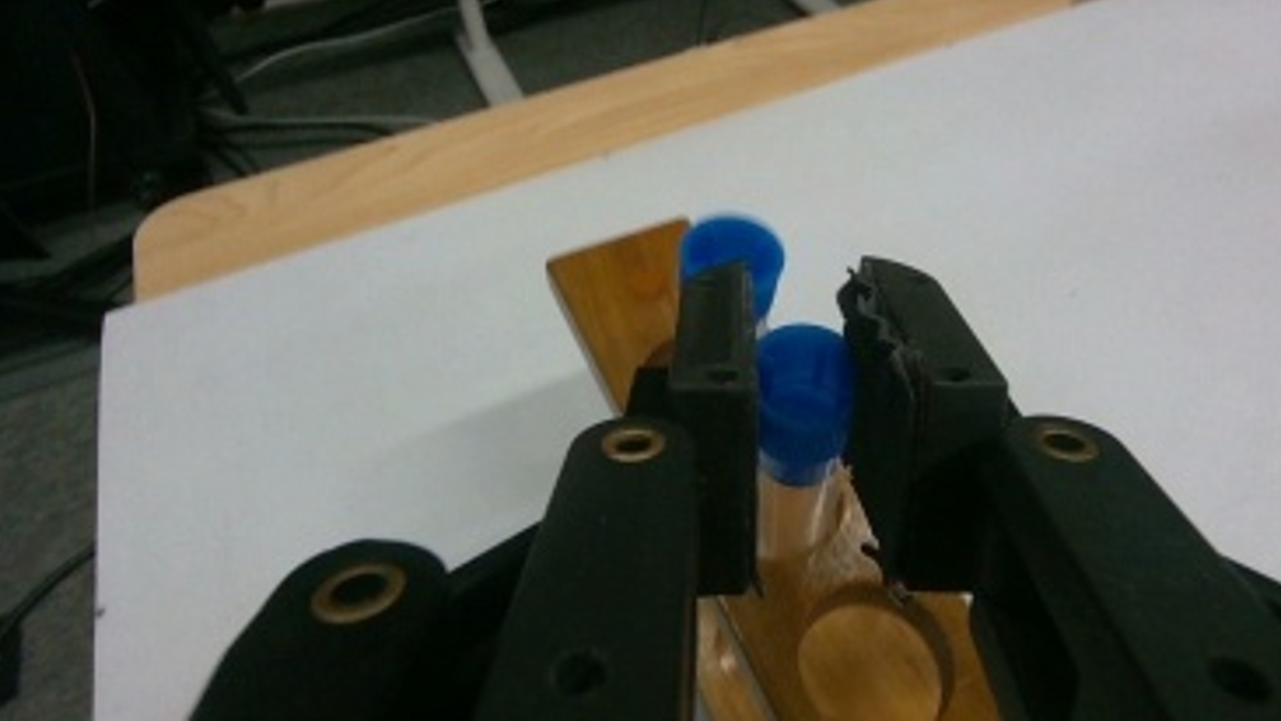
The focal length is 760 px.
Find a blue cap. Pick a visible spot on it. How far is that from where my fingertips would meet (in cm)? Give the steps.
Where the fingertips would meet: at (796, 353), depth ≈ 11.4 cm
Blue cap: at (806, 372), depth ≈ 9.1 cm
Ahead = object depth - fingertip depth = 9.1 - 11.4 = -2.3 cm
Right of the fingertips ≈ -0.1 cm
Down from the fingertips ≈ 0.1 cm
Total distance = sqrt(ahead^2 + right^2 + down^2) = sqrt((-2.3)^2 + (-0.1)^2 + 0.1^2) = 2.3 cm
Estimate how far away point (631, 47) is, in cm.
164.8
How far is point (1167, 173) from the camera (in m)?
0.33
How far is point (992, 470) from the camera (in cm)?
7.3
